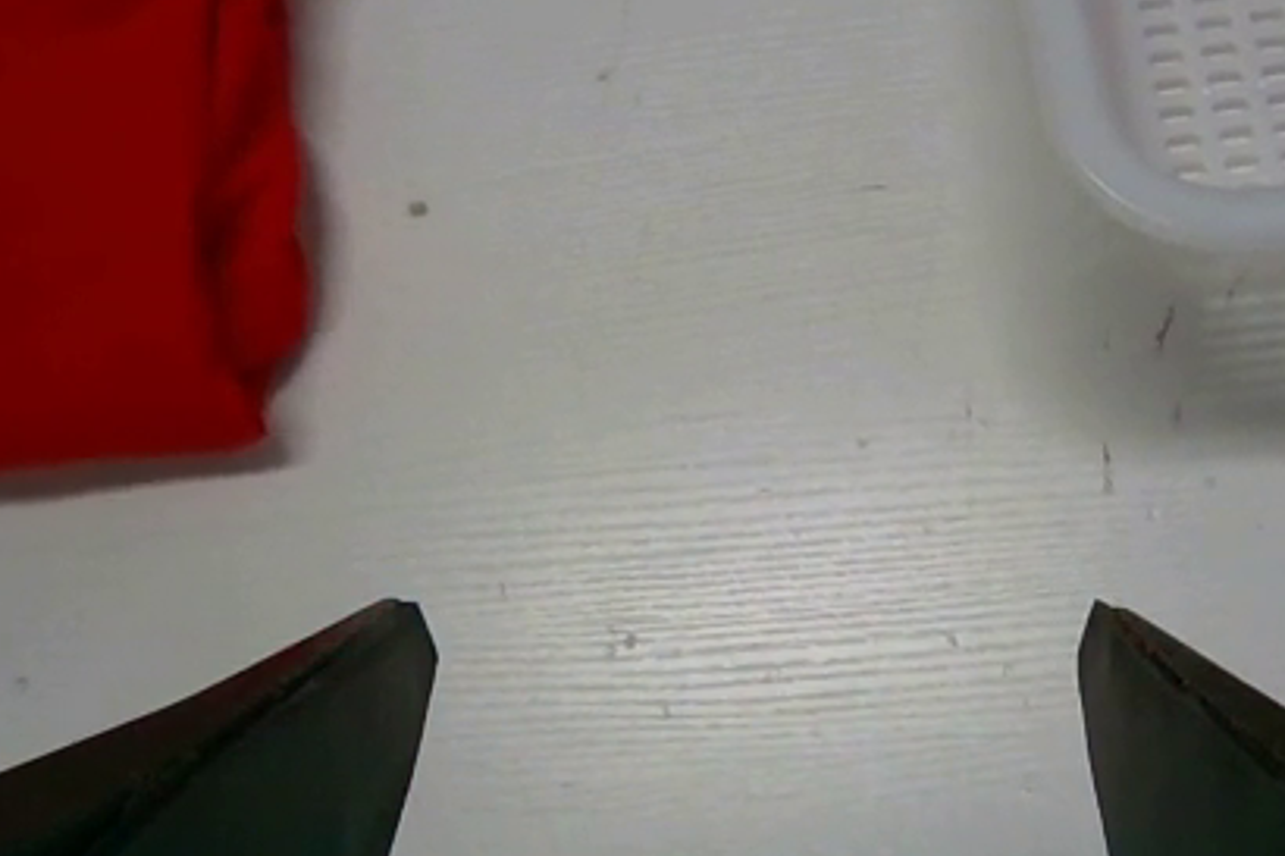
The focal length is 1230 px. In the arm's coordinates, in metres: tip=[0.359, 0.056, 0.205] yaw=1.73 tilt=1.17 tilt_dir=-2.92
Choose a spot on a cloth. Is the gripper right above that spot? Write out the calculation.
Cloth: pixel (54, 271)
Where the gripper would land: (874, 757)
Offset right in the picture ≈ -0.253 m
Offset up in the picture ≈ 0.145 m
Picture right, in the arm's axes = (cos(yaw), sin(yaw)) = (cos(1.73), sin(1.73)) = (-0.159, 0.987)
Picture up, in the arm's axes = (-sin(yaw), cos(yaw)) = (-0.987, -0.159)
Move = offset right · picture right + offset up · picture up = -0.253 · (-0.159, 0.987) + 0.145 · (-0.987, -0.159) = (-0.103, -0.273) m
Target = tip + move = (0.359, 0.056) + (-0.103, -0.273) = (0.256, -0.217) m
Distance to move = √((-0.103)² + (-0.273)²) = 0.292 m
Lined up (within 0.02 m)? 0.292 ≥ 0.02, so no
